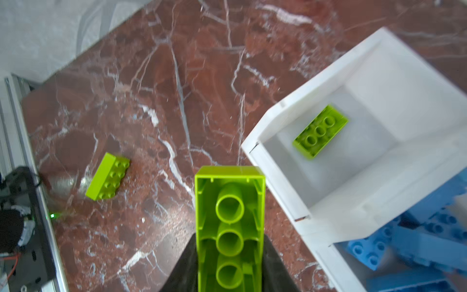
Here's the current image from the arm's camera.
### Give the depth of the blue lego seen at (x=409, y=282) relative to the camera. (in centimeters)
The depth is 15.4 cm.

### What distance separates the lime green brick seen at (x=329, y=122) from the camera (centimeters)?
The depth is 21.0 cm.

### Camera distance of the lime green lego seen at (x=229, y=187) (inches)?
About 3.0 in from the camera.

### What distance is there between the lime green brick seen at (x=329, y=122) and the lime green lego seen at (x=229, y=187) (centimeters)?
Straight line: 19.2 cm.

